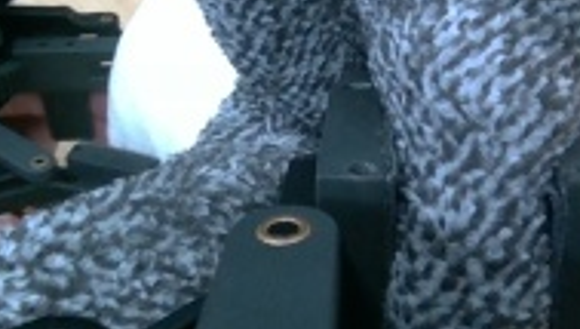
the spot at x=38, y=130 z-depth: 0.294 meters.
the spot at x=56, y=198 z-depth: 0.233 meters.
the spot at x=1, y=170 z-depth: 0.231 meters.
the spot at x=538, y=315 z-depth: 0.076 meters.
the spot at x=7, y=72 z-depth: 0.263 meters.
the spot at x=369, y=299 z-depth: 0.081 meters.
